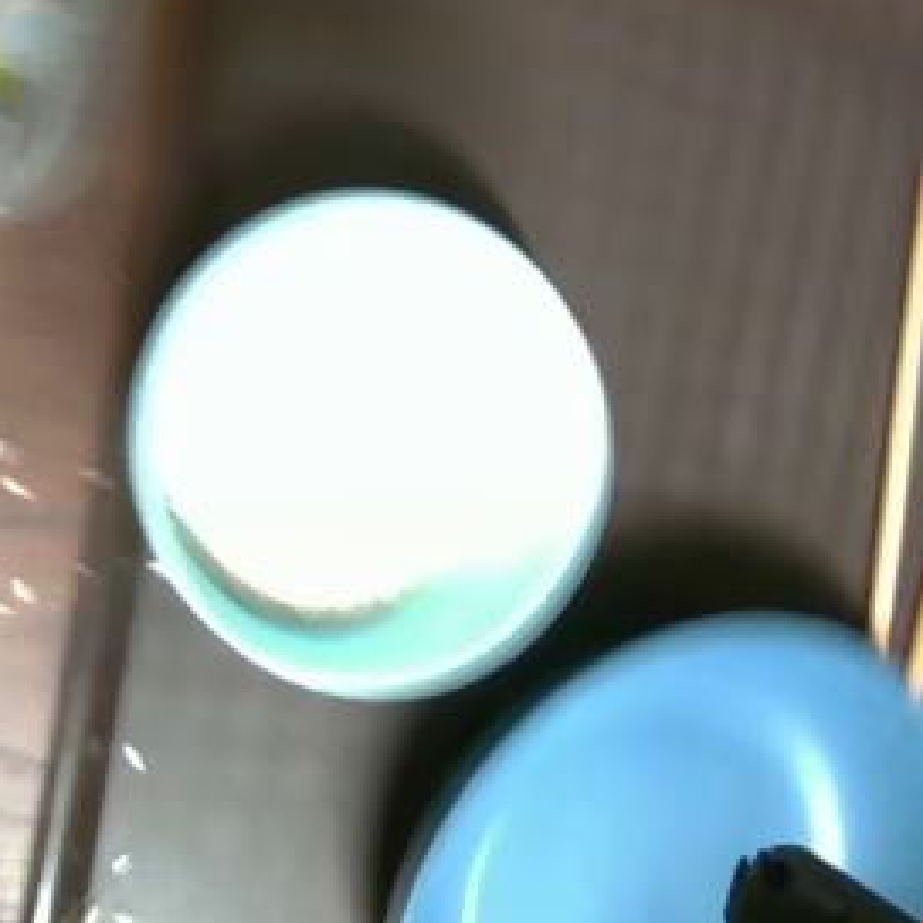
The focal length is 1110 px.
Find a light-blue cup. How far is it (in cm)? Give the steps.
Position in the image: (361, 256)
Edge pixels: (369, 191), (369, 697)
Size in pixels = 697 - 191 = 506 px
Real size ≈ 12.2 cm
Depth = focal length * real size / size in pixels = 1110 * 12.2 / 506 = 26.8 cm
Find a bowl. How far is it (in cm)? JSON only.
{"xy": [368, 395], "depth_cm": 30.1}
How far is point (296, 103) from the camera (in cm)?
29.9
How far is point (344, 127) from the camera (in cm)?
30.4
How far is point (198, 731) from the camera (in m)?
0.312
